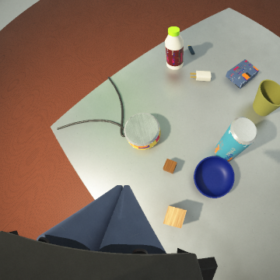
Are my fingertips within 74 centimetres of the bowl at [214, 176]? Yes.
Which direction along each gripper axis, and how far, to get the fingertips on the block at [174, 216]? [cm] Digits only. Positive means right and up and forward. [7.1, -14.8, 16.4]
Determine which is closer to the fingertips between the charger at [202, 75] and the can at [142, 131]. can
